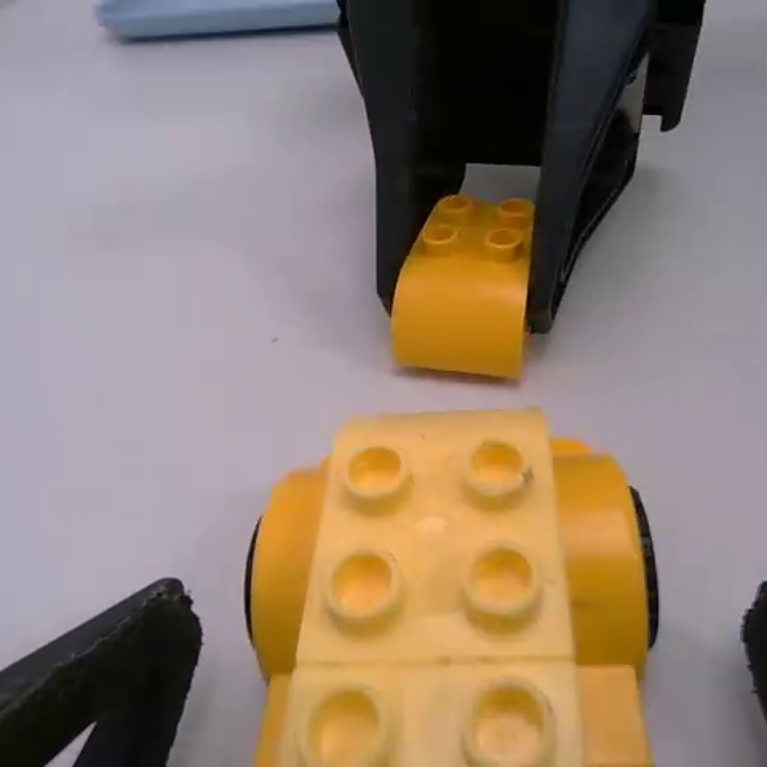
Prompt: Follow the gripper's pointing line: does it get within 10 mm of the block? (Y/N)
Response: N.

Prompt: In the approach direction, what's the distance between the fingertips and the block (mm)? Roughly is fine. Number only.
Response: 70

